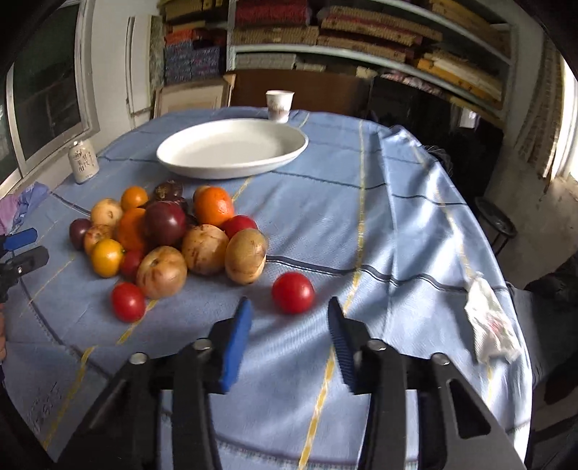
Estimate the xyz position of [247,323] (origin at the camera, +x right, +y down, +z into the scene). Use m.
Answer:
(-0.022, 0.040, 0.110)

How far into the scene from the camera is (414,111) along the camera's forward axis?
0.961 metres

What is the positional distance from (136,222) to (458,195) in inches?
18.23

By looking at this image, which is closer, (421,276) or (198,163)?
(421,276)

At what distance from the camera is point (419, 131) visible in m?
1.029

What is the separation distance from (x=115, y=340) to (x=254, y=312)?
119mm

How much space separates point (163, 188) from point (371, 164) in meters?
0.346

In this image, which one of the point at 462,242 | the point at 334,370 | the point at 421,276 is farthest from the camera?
the point at 462,242

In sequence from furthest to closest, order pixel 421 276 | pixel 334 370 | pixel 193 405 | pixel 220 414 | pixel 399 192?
pixel 399 192, pixel 421 276, pixel 334 370, pixel 220 414, pixel 193 405

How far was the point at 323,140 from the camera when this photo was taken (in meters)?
0.450

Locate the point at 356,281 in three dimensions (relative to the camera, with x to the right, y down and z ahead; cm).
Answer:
(5.7, 3.0, 18.3)

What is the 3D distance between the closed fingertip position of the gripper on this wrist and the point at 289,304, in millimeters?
29

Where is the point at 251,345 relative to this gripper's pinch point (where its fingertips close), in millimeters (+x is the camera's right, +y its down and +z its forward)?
(-28, 31, 11)

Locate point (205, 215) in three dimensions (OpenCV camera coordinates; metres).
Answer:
(-0.081, -0.030, 0.200)

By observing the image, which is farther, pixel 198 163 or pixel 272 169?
pixel 198 163

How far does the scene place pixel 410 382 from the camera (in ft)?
0.205

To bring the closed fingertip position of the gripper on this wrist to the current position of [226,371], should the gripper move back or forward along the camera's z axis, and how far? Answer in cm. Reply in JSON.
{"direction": "back", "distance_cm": 6.3}

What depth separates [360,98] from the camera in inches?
42.08

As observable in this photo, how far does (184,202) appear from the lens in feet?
0.701

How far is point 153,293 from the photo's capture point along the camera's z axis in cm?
14.5

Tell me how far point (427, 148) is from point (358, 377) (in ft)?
4.757

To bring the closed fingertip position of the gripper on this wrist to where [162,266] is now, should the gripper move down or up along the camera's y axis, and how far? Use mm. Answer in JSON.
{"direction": "up", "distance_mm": 21}

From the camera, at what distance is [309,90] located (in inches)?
43.71

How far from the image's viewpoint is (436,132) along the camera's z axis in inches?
38.93

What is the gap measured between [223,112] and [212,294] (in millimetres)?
662

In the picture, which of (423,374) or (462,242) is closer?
(423,374)

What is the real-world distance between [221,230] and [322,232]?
10.5 centimetres
